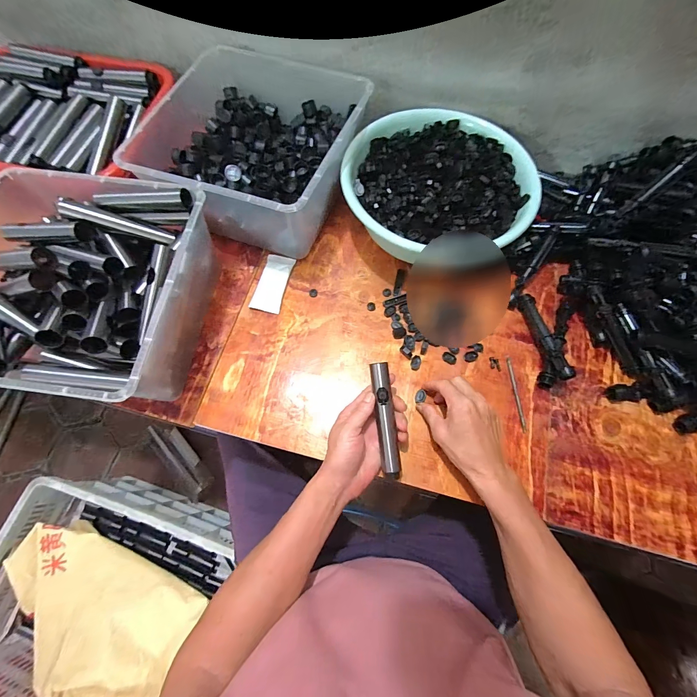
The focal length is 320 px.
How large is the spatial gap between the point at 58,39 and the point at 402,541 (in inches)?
43.75

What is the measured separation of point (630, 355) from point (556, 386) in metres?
0.108

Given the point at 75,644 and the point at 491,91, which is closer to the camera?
the point at 491,91

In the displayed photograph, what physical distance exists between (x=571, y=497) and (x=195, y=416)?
1.765 ft

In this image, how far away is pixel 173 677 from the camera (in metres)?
0.313

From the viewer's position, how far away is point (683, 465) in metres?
0.440

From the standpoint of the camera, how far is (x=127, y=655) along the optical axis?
0.669 meters

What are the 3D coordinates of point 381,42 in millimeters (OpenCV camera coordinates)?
(51, -476, 500)

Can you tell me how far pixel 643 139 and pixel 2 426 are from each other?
1871mm

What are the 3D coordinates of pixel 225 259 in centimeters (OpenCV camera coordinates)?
(-21.7, -15.7, 57.0)

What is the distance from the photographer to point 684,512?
42.2cm

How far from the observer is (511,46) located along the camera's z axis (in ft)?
1.526

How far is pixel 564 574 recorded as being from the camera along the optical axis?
337 mm

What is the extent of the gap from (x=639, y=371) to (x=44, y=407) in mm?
1625

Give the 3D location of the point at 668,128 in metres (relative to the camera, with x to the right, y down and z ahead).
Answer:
(0.503, -0.345, 0.505)

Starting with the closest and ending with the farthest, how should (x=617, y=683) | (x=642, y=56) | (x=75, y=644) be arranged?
(x=617, y=683), (x=642, y=56), (x=75, y=644)

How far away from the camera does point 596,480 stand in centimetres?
43.8

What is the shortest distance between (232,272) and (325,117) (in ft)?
1.049

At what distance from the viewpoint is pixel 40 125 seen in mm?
545

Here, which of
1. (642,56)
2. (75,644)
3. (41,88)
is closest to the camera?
(642,56)

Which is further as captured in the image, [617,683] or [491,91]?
[491,91]

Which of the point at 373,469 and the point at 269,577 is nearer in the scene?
the point at 269,577

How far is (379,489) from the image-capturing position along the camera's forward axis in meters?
1.025
